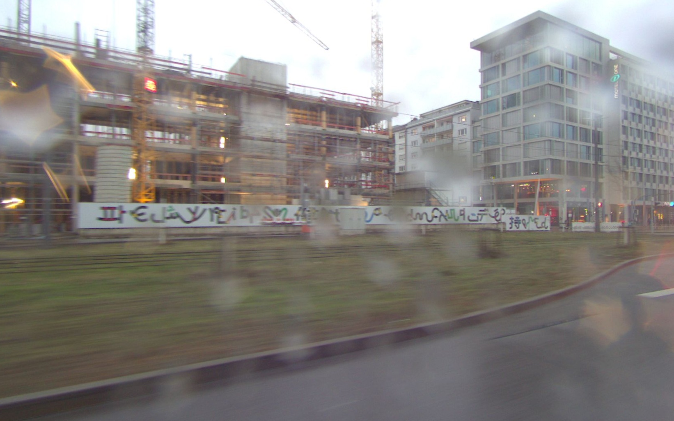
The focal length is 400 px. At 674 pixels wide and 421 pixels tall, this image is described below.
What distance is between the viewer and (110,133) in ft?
130

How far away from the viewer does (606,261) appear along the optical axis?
10.8 meters

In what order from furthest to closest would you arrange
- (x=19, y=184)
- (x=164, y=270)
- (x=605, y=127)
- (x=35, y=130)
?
(x=605, y=127), (x=19, y=184), (x=35, y=130), (x=164, y=270)

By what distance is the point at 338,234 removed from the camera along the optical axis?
28.9 metres

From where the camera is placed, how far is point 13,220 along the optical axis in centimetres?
3865

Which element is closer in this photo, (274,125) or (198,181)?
(198,181)

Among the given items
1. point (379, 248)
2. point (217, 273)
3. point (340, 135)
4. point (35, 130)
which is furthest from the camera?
point (340, 135)

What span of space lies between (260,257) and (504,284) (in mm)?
8763

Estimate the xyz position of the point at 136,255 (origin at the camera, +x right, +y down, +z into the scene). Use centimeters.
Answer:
(-726, 156, 1460)

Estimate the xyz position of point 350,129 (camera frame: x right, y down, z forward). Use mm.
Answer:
(1773, -10492, 54331)

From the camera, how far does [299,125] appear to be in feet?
166

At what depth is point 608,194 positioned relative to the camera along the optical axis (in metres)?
78.3

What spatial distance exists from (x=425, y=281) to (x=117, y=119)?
45789mm

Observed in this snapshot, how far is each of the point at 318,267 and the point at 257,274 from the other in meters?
1.96

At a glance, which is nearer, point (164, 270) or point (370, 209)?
point (164, 270)

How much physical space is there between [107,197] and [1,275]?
1060 inches

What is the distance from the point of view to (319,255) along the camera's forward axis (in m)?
14.9

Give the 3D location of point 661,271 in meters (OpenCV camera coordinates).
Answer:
(7.98, 1.45, 10.04)

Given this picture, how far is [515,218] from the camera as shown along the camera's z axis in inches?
2156

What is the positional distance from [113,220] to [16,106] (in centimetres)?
1293

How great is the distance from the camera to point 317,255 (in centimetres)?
1483

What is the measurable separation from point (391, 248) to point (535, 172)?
205ft

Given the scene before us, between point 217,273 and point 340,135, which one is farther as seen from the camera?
point 340,135
